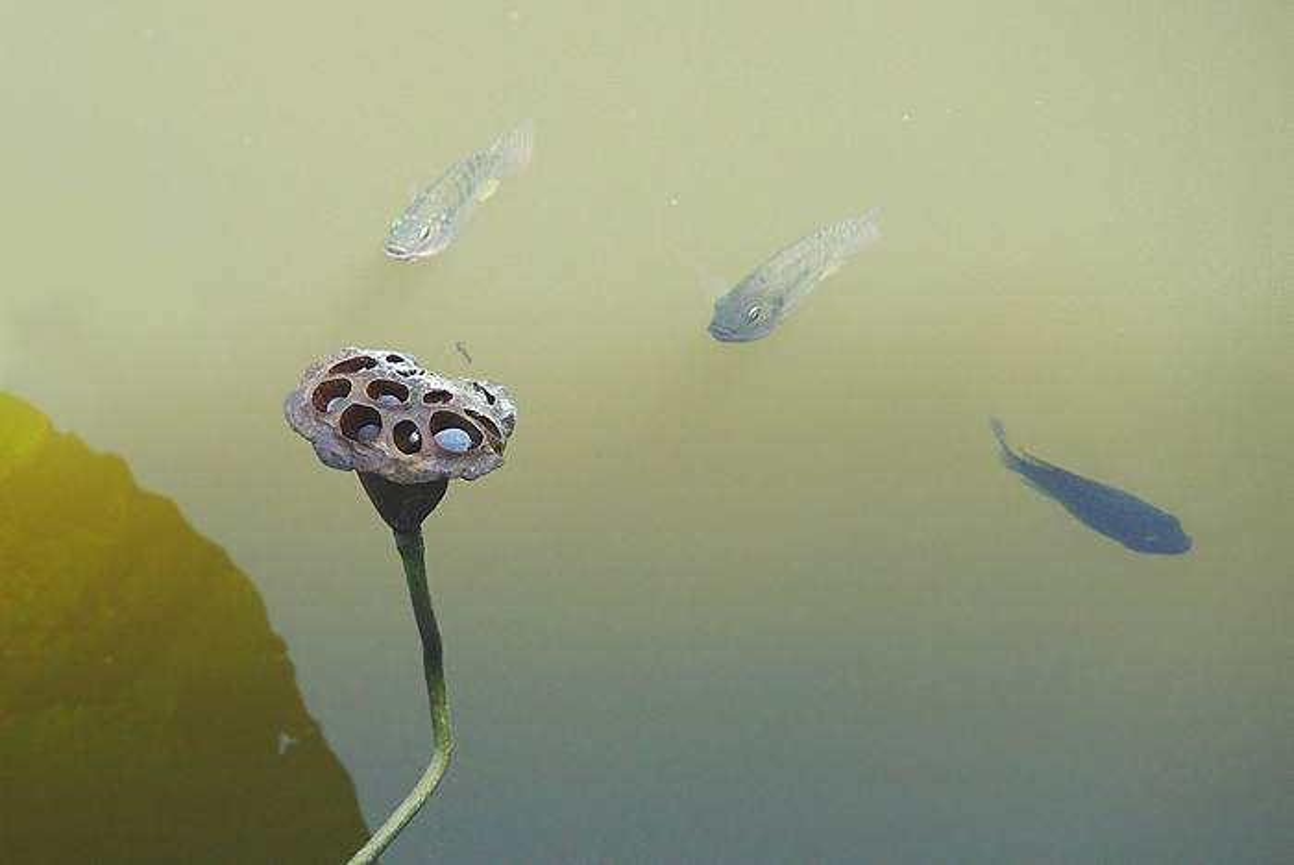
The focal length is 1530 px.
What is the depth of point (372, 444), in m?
0.53
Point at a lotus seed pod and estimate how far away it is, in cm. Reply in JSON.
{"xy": [400, 418], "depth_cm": 54.1}
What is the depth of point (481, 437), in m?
0.55
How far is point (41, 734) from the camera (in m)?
0.81
